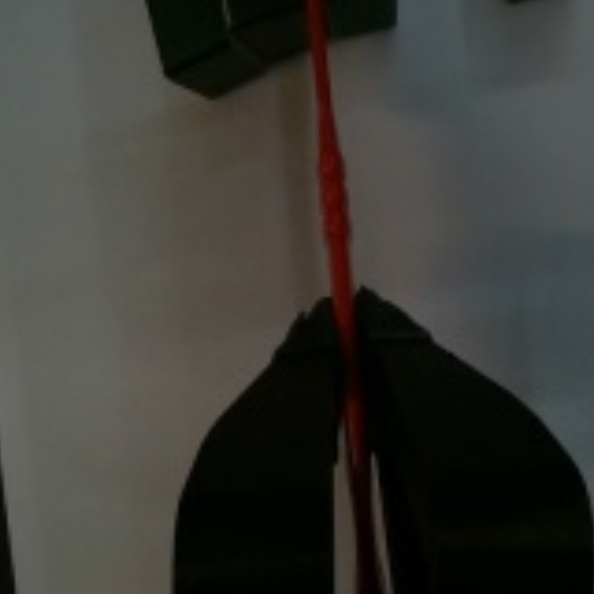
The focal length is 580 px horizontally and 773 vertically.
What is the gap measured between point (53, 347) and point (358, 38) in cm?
13.9

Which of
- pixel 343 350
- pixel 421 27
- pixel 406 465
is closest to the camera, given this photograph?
pixel 406 465

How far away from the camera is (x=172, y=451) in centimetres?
21.3

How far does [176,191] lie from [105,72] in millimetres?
41

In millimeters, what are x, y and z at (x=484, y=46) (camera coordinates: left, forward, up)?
(-58, 175, 58)

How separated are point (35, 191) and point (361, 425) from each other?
6.19 inches

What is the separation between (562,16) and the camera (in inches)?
6.62

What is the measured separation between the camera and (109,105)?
206mm

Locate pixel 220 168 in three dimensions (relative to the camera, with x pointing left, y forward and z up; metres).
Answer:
(0.026, 0.199, 0.033)

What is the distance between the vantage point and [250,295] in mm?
201

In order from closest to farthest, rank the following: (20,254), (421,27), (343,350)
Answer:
(343,350), (421,27), (20,254)

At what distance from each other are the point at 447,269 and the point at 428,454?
0.365 ft

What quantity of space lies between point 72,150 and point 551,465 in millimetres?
186

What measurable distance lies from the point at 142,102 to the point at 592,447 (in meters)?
0.172

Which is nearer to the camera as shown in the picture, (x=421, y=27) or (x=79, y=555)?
(x=421, y=27)

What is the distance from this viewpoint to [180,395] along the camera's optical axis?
0.210 m

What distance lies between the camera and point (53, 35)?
0.683ft

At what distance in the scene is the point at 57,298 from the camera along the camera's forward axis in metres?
0.218

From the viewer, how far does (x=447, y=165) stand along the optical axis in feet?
0.594

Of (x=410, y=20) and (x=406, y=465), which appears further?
(x=410, y=20)

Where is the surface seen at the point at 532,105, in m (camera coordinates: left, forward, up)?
(-0.072, 0.173, 0.044)

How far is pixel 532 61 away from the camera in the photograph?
0.172 m

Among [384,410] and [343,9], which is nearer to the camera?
[384,410]
